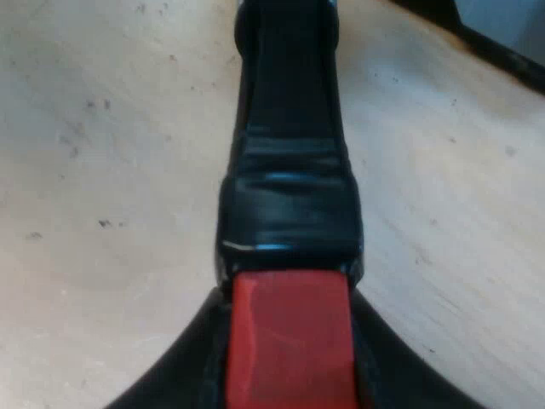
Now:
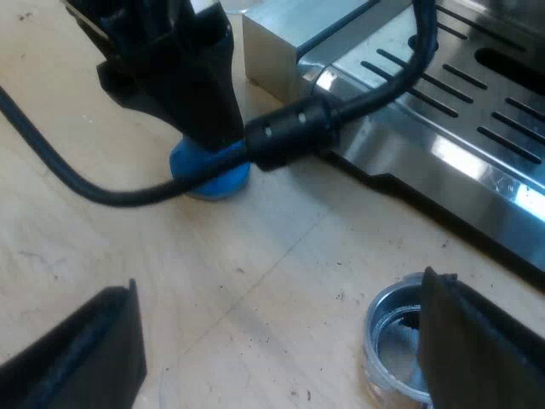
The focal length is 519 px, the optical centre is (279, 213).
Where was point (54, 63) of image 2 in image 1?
out of view
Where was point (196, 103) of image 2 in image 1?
moved
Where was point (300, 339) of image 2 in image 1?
[94, 54]
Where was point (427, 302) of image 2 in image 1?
on the gripper
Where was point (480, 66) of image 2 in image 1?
out of view
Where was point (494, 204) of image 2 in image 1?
out of view
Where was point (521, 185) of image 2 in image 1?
out of view
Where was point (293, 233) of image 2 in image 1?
out of view
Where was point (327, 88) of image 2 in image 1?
out of view
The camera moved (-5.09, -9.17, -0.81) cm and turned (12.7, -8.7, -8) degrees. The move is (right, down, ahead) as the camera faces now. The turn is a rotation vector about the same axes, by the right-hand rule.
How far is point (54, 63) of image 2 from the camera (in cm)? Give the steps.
Same point in image 1: out of view, so can't triangulate
Estimated depth ≈ 40.0 cm
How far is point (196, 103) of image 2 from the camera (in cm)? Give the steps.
Same point in image 1: it moved, so can't triangulate
Estimated depth ≈ 22.1 cm
